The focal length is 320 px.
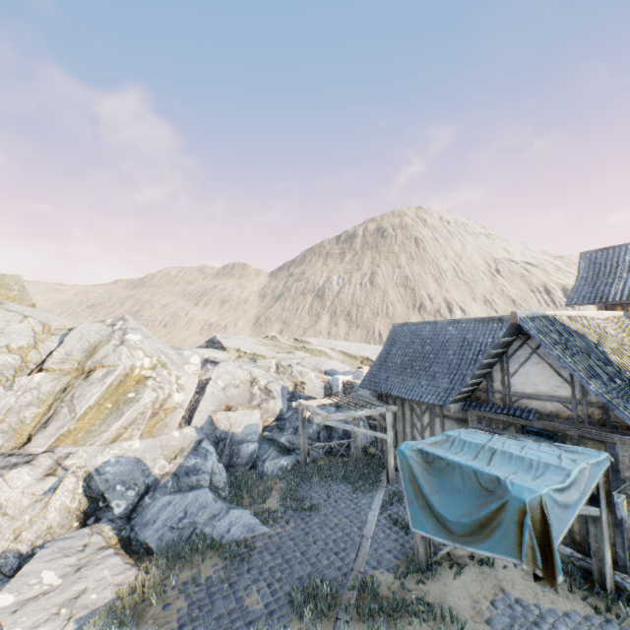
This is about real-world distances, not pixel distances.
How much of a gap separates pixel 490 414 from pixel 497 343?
238 cm

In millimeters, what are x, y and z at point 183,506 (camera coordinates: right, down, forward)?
(-4322, 6297, 10359)

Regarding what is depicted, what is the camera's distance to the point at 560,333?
877 cm

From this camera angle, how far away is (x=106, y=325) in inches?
693

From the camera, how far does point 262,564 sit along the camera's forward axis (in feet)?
27.7

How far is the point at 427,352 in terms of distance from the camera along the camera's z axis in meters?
13.6

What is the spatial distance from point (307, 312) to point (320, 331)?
33.6 feet

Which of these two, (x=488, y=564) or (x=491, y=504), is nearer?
(x=491, y=504)

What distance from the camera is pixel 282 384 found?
67.9 feet

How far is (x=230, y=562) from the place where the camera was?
840 cm

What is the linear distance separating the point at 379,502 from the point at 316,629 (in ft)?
17.1

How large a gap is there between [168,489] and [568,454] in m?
12.0

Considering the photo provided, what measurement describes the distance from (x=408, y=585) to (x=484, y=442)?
3875 millimetres

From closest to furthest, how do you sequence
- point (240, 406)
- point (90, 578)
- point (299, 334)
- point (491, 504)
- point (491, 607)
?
point (491, 504), point (491, 607), point (90, 578), point (240, 406), point (299, 334)

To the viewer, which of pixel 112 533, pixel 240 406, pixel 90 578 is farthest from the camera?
pixel 240 406

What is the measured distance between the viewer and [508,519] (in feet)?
18.8

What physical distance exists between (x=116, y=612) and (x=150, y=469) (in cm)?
514

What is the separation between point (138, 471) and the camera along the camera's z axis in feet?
37.9

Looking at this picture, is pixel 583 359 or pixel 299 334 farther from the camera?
pixel 299 334

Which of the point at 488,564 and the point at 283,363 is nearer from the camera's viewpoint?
the point at 488,564

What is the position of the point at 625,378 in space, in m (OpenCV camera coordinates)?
(8.29, 1.69, 8.41)

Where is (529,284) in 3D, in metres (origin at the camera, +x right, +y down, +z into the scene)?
(48.17, -6.76, 70.88)

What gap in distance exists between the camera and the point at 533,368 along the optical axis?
894 cm
